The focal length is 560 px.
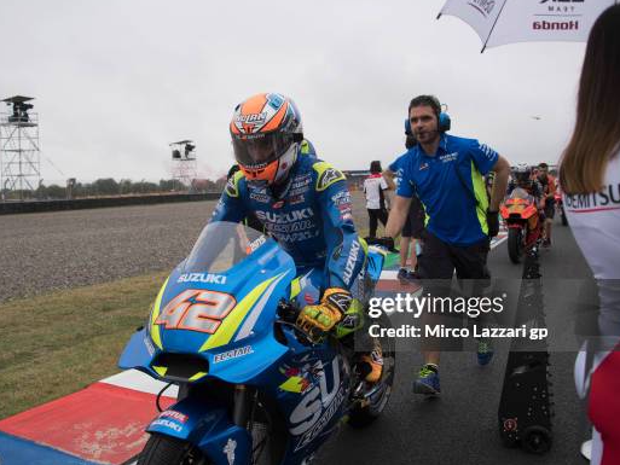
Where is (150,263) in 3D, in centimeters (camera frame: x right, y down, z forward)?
(-328, 65, 1137)

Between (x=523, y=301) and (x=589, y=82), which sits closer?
(x=589, y=82)

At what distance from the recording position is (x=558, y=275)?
943cm

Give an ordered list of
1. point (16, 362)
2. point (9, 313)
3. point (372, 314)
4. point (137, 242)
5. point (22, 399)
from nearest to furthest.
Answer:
point (372, 314), point (22, 399), point (16, 362), point (9, 313), point (137, 242)

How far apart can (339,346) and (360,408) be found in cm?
89

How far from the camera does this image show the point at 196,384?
2.25 m

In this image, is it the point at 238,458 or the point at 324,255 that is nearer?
the point at 238,458

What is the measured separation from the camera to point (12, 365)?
4964 mm

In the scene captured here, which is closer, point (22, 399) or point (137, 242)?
point (22, 399)

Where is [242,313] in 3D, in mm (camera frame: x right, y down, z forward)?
(-266, 318, 2182)

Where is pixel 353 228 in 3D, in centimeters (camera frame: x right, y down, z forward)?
(24, -2, 311)

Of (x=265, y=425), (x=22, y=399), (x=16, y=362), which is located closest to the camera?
(x=265, y=425)

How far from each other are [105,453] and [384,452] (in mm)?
1695

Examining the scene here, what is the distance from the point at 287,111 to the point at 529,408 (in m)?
2.27

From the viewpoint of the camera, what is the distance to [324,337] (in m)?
2.45

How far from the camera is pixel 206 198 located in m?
48.1

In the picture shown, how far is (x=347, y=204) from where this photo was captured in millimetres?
3205

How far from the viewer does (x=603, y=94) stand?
163 centimetres

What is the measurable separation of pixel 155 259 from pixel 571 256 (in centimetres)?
863

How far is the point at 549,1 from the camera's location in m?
4.20

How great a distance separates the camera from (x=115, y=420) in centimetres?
379

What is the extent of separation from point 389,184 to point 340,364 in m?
7.49

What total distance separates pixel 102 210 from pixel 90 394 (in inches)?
1295
